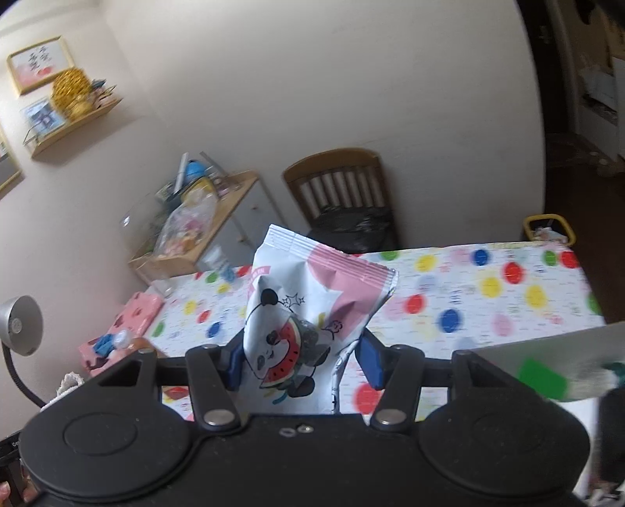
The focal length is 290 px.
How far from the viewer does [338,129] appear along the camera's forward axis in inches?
41.98

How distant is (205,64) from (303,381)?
1.302 metres

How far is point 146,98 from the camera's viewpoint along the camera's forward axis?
3.586 feet

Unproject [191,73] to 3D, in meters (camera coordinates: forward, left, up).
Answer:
(0.990, 0.503, 0.842)

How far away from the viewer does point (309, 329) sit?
122mm

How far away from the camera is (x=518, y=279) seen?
404 mm

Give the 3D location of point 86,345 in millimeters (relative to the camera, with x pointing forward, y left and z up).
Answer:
(762, 758, -272)

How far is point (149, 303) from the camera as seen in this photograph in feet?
2.677

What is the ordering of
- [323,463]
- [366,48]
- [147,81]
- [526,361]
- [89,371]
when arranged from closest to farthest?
[323,463] < [526,361] < [89,371] < [366,48] < [147,81]

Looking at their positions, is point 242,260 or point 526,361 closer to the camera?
point 526,361

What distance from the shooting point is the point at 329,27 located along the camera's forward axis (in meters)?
0.774

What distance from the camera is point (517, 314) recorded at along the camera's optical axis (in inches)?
14.32

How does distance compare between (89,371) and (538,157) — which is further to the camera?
(538,157)

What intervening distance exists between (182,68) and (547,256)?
1.428m

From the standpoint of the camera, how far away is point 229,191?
1.258 metres

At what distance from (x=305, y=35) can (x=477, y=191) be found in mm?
940

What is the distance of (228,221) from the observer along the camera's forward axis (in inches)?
42.45

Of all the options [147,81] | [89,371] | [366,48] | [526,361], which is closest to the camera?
[526,361]

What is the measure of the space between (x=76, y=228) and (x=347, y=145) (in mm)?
1102

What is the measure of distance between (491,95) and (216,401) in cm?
120.6

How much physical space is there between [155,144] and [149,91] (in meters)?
0.286

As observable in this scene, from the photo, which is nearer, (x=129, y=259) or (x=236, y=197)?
(x=129, y=259)

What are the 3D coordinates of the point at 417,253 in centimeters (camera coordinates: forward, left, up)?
(55.8, -22.2, 2.6)
